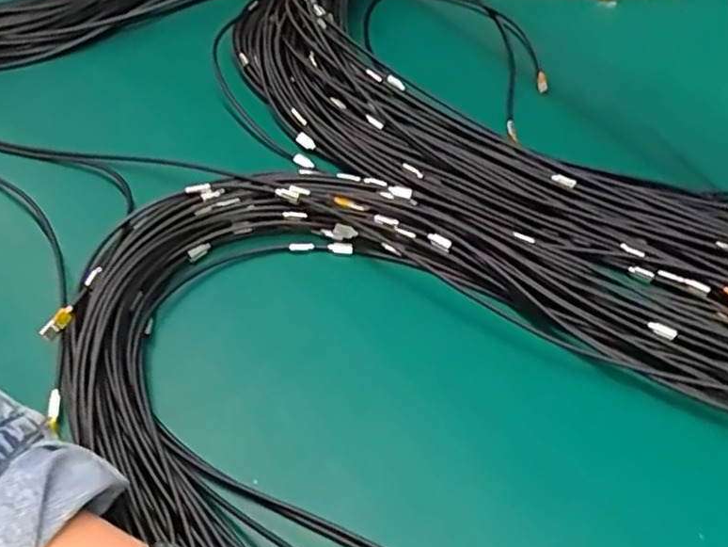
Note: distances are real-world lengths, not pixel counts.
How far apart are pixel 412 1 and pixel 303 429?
493 mm

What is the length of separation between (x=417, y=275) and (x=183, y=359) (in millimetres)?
167

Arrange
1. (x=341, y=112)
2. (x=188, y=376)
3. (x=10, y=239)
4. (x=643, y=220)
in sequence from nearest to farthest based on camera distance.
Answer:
(x=188, y=376) < (x=643, y=220) < (x=341, y=112) < (x=10, y=239)

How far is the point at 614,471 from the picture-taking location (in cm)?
38.5

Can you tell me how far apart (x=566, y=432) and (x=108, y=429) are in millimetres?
264

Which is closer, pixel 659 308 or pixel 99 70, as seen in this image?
pixel 659 308

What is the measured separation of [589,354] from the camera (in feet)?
1.391

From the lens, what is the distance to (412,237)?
48.8 cm

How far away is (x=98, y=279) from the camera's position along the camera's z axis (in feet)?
1.449

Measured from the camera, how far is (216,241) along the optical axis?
0.486m

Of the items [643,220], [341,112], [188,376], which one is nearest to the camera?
[188,376]

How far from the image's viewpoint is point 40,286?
0.687 meters

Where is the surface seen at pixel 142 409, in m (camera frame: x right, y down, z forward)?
(-0.127, 0.078, 0.388)

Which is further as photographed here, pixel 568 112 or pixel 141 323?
pixel 568 112

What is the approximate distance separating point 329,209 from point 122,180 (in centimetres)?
16.6

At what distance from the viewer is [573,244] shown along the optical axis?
49.5 cm

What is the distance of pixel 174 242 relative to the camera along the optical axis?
47.1 cm

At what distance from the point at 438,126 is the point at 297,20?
184mm

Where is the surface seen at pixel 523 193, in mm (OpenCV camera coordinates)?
(117, -58, 505)

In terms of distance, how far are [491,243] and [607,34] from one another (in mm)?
397

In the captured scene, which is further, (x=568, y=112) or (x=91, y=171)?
(x=568, y=112)

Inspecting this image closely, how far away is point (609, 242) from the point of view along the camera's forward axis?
19.40 inches

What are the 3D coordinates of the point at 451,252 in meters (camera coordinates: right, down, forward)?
(0.061, -0.014, 0.481)
